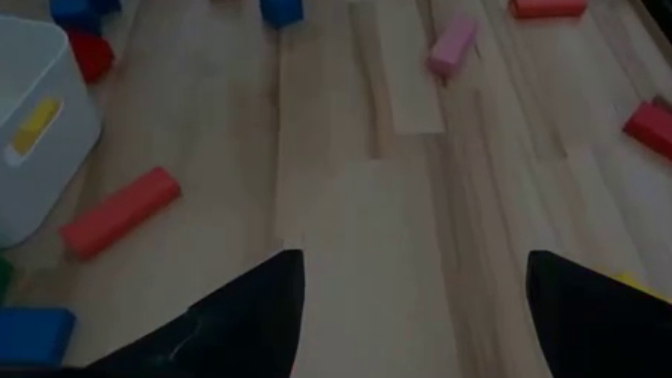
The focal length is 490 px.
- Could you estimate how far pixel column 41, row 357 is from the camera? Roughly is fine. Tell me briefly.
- Approximately 11 inches.
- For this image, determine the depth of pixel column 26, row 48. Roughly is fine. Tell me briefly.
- I'd say 14 inches.
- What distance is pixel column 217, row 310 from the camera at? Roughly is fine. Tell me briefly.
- Maybe 3 inches.
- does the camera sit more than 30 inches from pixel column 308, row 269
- no
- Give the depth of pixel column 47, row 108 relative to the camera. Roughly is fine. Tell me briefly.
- I'd estimate 13 inches.
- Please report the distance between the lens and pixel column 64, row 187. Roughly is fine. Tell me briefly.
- It's roughly 14 inches from the lens.
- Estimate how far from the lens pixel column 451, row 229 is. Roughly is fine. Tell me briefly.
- About 13 inches from the camera.
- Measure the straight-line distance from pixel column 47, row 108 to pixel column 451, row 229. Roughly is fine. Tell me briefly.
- roughly 11 inches
